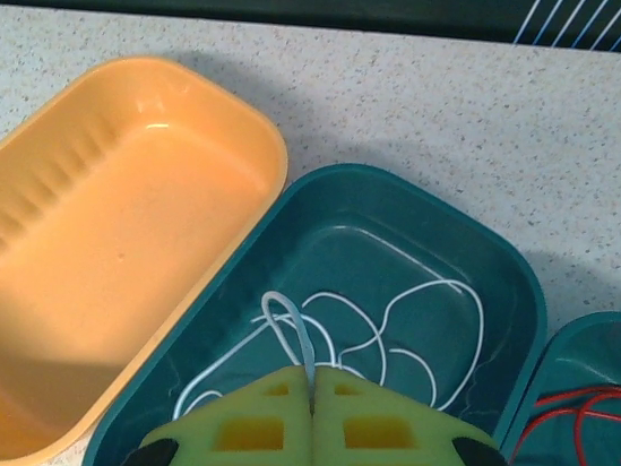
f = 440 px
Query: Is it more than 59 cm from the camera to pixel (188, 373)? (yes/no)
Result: no
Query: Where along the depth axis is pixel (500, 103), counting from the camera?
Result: approximately 37.8 cm
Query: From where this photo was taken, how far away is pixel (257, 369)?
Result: approximately 28.2 cm
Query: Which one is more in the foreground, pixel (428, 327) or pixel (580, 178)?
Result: pixel (428, 327)
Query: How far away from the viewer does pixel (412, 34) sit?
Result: approximately 41.6 cm
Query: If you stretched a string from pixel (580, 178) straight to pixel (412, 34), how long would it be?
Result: approximately 19.8 cm
